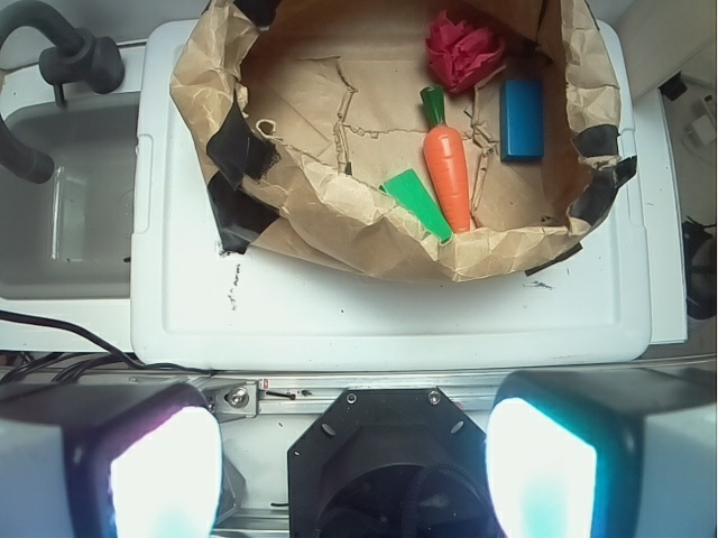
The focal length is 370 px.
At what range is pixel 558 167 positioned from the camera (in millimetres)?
267

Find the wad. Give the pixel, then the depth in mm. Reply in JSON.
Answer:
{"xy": [463, 52], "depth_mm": 268}

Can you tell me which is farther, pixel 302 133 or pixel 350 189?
pixel 302 133

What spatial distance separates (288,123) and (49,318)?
26.6 cm

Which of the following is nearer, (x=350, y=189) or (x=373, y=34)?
(x=350, y=189)

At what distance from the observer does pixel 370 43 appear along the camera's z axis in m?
0.302

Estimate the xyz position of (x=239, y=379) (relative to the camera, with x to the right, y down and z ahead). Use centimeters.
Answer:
(-8.0, 8.3, 29.1)

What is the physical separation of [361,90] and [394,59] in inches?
1.52

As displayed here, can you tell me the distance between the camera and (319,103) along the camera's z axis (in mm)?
303

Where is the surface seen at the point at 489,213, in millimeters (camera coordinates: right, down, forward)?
(118, -49, 293)

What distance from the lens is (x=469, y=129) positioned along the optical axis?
0.300 m

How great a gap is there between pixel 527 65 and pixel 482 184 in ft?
0.345

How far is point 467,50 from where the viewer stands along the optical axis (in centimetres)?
26.7

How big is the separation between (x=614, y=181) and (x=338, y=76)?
221mm

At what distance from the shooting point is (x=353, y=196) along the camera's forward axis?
7.31 inches

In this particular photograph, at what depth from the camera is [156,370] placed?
0.978ft

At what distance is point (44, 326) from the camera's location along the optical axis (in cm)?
30.5

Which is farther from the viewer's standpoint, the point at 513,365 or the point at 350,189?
the point at 513,365
